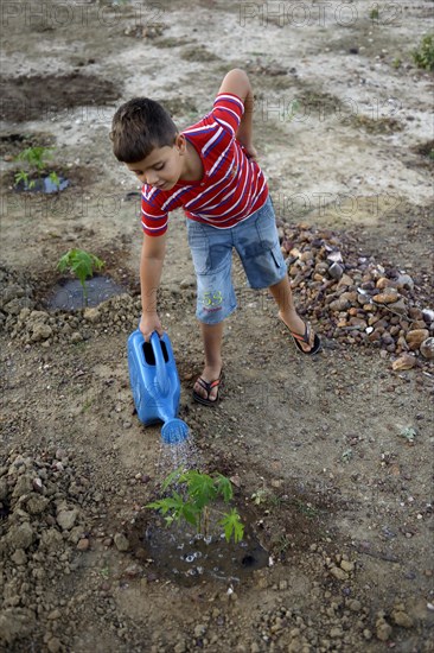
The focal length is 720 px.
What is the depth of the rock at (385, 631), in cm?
240.4
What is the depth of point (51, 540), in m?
2.686
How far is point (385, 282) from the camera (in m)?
3.863
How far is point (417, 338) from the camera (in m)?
3.619
